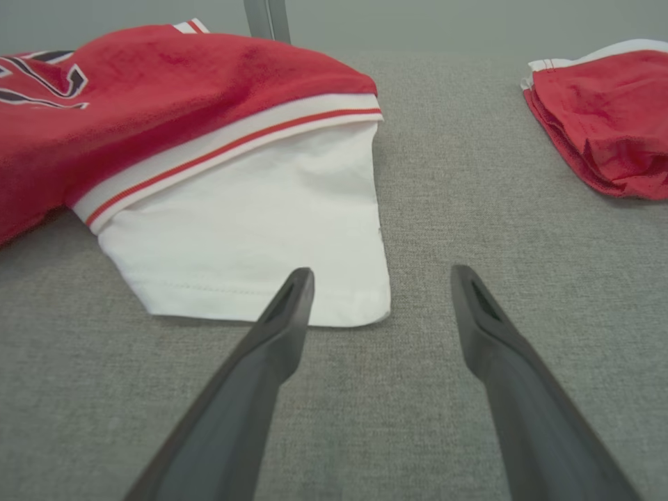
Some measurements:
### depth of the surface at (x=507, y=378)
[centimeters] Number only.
6.9

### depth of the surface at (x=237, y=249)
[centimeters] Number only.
16.3

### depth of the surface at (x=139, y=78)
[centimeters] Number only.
19.1

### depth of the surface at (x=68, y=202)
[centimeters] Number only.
17.7

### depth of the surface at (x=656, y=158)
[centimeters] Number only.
16.9

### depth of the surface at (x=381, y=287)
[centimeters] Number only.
15.1

